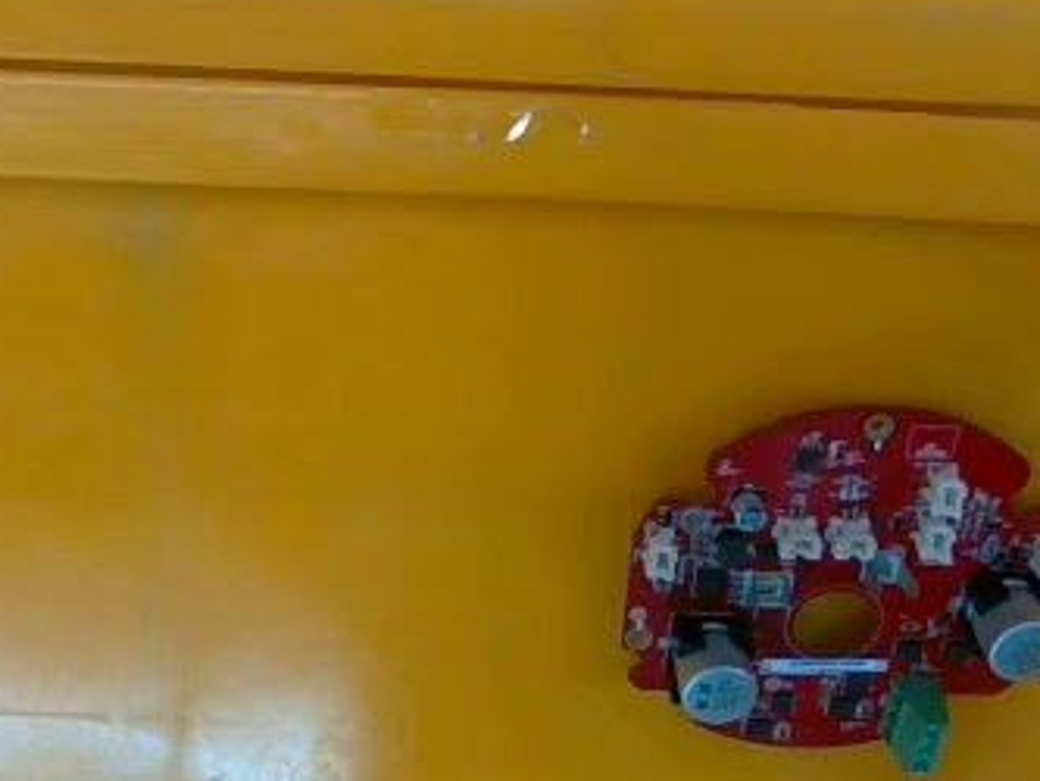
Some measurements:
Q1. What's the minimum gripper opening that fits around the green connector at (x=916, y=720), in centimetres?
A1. About 1.3 centimetres.

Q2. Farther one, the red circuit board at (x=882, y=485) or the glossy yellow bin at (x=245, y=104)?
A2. My answer is the red circuit board.

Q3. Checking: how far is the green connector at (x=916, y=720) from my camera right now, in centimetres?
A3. Somewhere near 26.7 centimetres.

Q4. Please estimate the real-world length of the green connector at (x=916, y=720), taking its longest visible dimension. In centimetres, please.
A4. My estimate is 2.1 centimetres.

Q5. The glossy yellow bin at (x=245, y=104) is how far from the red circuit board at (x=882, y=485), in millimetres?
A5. roughly 150 millimetres

